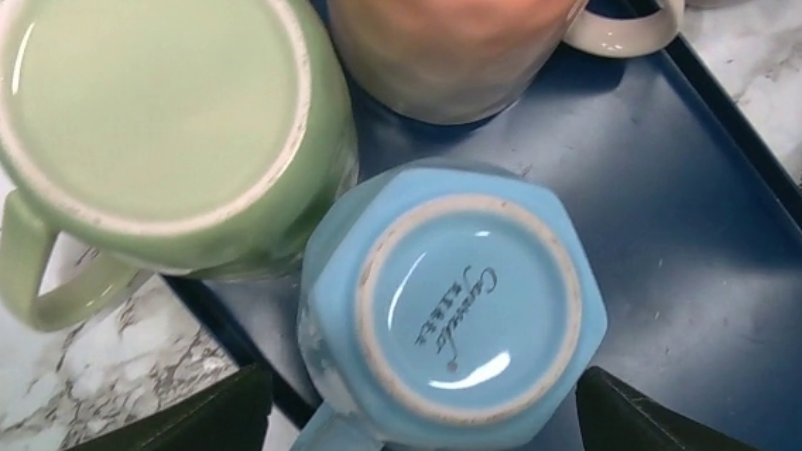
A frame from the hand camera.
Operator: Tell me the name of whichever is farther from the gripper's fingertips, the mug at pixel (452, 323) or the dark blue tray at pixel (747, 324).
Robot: dark blue tray
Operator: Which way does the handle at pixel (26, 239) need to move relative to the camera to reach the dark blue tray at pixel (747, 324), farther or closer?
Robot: farther
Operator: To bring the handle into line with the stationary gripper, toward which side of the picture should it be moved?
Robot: right
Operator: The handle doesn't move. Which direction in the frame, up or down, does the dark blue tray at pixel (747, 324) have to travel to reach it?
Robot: up
